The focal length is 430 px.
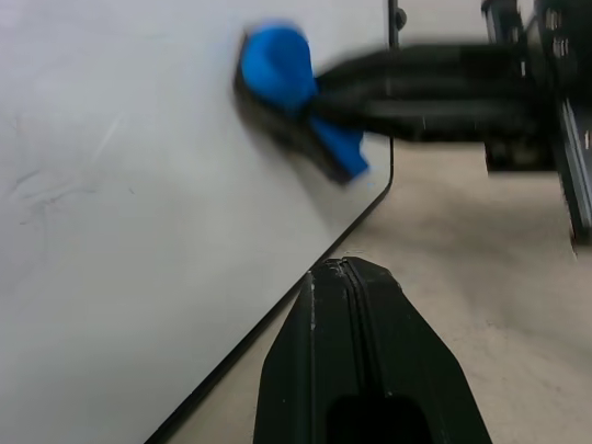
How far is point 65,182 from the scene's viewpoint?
0.100 meters

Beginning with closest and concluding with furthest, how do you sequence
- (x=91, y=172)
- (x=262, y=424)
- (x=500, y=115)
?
(x=262, y=424)
(x=91, y=172)
(x=500, y=115)

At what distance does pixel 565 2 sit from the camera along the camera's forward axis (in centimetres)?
13.5

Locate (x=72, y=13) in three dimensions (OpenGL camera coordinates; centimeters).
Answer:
(-5.0, 4.6, -9.7)

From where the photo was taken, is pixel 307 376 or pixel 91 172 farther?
pixel 91 172

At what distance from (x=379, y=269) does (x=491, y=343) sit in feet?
0.422

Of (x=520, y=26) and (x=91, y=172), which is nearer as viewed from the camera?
(x=91, y=172)

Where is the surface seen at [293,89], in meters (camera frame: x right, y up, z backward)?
(-0.001, 0.044, -0.145)

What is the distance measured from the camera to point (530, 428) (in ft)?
0.503

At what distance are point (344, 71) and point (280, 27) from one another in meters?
0.027

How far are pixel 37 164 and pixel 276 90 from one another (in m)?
0.075

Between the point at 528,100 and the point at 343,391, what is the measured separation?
124 millimetres

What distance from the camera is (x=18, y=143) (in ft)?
0.299

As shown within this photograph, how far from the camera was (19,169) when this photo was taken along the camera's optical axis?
0.092 meters

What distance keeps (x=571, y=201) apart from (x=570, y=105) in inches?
1.14

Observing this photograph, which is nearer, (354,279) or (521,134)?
(354,279)

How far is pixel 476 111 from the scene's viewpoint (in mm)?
145

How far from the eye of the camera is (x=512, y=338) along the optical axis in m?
0.188

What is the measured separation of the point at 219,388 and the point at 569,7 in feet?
0.559

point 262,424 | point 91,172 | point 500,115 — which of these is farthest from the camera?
point 500,115

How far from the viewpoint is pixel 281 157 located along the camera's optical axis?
6.61 inches

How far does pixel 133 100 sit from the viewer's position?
0.112 meters

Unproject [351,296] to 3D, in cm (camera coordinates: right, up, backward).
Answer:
(1.0, -1.3, -7.6)
